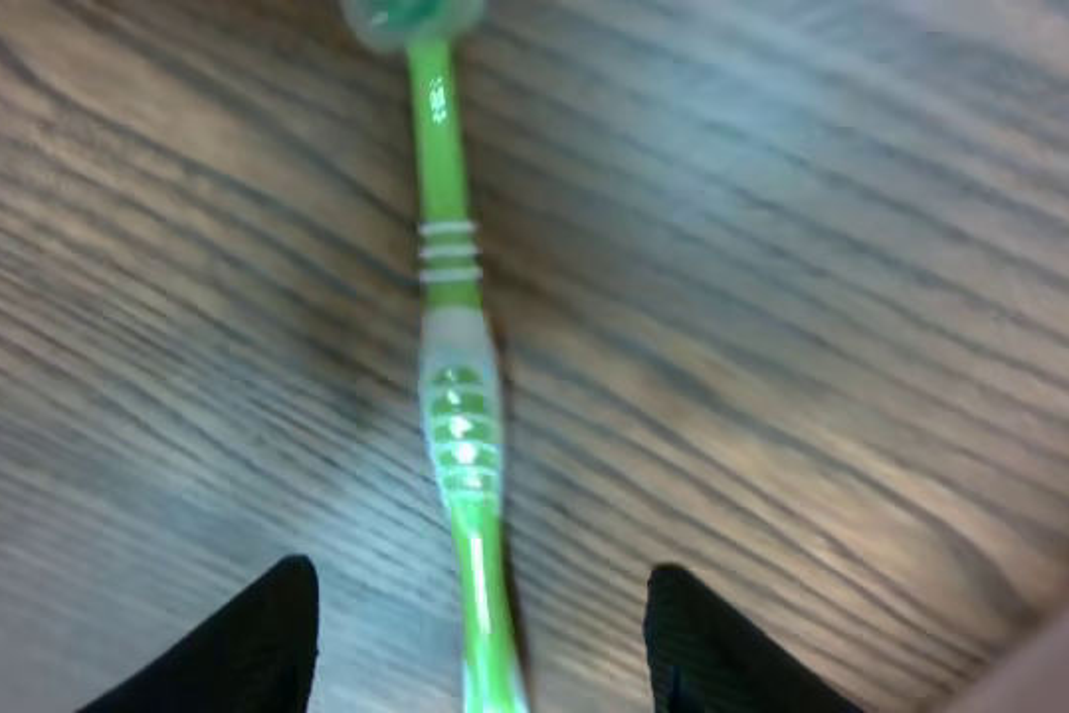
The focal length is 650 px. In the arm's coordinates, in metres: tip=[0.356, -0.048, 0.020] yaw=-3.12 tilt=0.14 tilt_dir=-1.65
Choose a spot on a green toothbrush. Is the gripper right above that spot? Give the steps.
Green toothbrush: pixel (450, 418)
Spot straight below the gripper: (477, 507)
Error right in the image ≈ -0.005 m
Error up in the image ≈ 0.018 m
Image right, in the arm's axes = (cos(yaw), sin(yaw)) = (cos(-3.12), sin(-3.12)) = (-1.000, -0.022)
Image up, in the arm's axes = (-sin(yaw), cos(yaw)) = (0.022, -1.000)
Move = error right × image right + error up × image up = -0.005 × (-1.000, -0.022) + 0.018 × (0.022, -1.000) = (0.005, -0.018) m
Goal = tip + move = (0.356, -0.048) + (0.005, -0.018) = (0.361, -0.066) m
Length of the move = √(0.005² + (-0.018)²) = 0.019 m
Lined up (within 0.02 m)? 0.019 < 0.02, so yes
